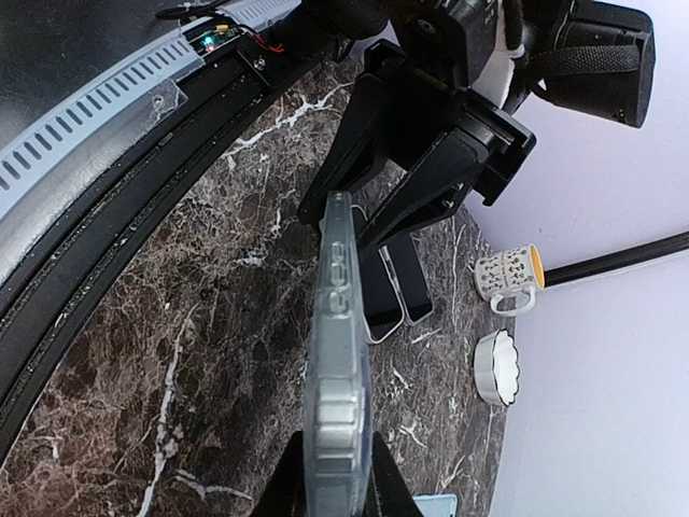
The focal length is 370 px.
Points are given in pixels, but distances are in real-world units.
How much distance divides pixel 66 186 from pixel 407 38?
234 millimetres

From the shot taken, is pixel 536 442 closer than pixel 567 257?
Yes

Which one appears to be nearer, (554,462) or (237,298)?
(237,298)

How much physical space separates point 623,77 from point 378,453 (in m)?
0.198

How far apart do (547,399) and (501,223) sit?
0.406 meters

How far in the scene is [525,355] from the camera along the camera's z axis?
757 millimetres

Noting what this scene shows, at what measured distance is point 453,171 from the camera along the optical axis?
15.6 cm

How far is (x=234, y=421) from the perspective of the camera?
0.860ft

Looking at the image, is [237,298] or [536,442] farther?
[536,442]

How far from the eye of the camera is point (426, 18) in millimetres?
100

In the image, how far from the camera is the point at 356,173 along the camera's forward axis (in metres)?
0.191

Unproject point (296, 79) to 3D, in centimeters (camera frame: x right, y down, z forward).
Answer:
(-4.7, -22.4, 42.0)

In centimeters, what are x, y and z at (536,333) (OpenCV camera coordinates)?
(48.1, 17.6, 77.5)

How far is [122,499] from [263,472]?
0.119 meters

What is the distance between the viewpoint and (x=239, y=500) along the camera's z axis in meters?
0.243

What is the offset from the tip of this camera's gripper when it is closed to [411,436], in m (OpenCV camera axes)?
(0.096, 0.168, 0.321)

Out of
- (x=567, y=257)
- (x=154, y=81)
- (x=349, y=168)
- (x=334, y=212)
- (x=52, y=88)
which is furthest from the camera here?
(x=567, y=257)

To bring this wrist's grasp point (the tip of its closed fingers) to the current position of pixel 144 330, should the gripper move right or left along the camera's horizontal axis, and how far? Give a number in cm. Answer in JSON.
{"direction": "left", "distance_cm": 13.3}

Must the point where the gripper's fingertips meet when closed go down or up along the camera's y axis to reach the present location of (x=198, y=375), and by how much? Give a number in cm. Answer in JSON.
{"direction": "down", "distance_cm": 3.4}

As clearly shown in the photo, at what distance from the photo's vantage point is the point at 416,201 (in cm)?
16.1

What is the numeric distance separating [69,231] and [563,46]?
0.325 meters

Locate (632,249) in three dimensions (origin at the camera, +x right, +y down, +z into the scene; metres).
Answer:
(0.714, -0.024, 0.683)

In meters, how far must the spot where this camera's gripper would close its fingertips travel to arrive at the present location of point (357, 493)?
0.035

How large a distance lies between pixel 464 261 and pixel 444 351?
199 mm

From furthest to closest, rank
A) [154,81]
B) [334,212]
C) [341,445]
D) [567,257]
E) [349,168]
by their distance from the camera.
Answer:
[567,257] > [154,81] > [349,168] > [334,212] > [341,445]

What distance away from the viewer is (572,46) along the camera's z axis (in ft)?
0.480

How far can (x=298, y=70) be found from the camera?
423 millimetres
